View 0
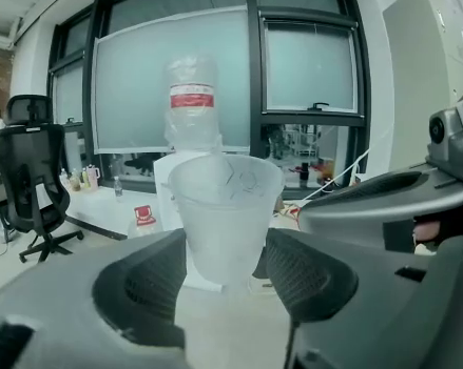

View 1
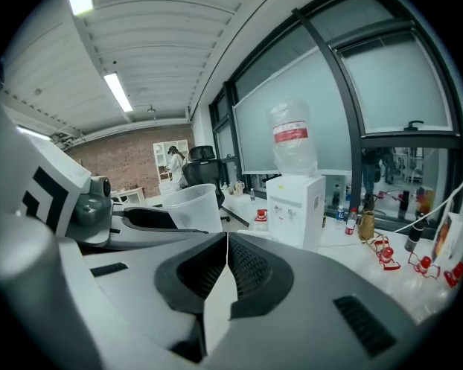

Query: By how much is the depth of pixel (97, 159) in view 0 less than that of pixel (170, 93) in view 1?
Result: 55.8 cm
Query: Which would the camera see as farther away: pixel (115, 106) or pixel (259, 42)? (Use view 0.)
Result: pixel (115, 106)
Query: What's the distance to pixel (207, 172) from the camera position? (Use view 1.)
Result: 140.6 cm
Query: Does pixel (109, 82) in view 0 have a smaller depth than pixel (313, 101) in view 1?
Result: no
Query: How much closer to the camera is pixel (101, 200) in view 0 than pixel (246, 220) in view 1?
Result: 51.6 cm
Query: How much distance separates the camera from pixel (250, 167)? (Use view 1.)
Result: 189.9 cm
